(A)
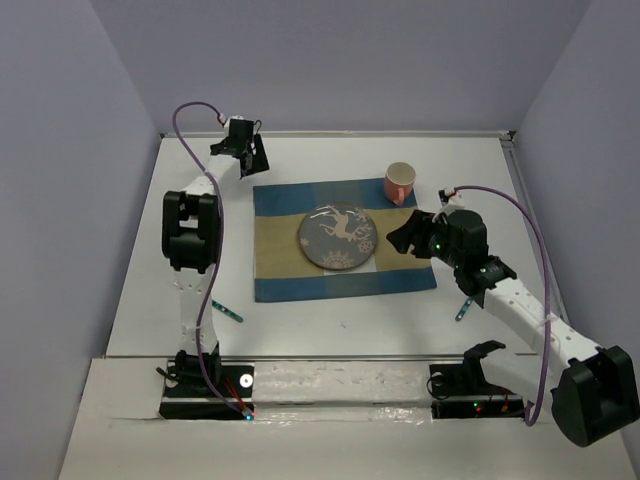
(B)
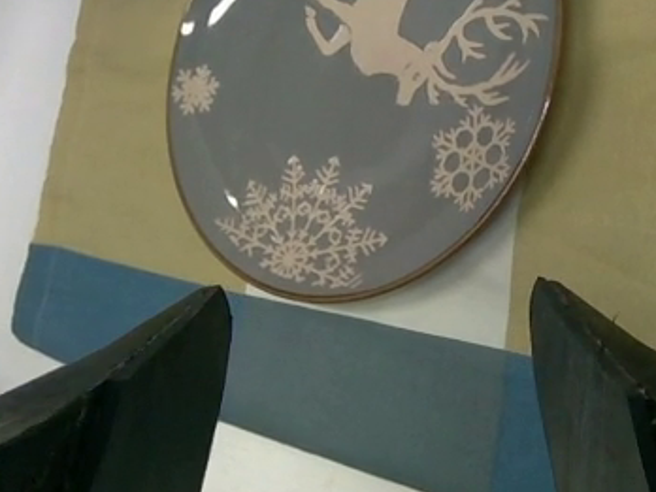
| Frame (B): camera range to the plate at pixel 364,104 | 32.8 cm |
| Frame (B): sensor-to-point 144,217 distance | 41.9 cm |
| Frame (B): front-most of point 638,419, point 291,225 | point 638,419 |
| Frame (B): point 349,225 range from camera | 32.3 cm |
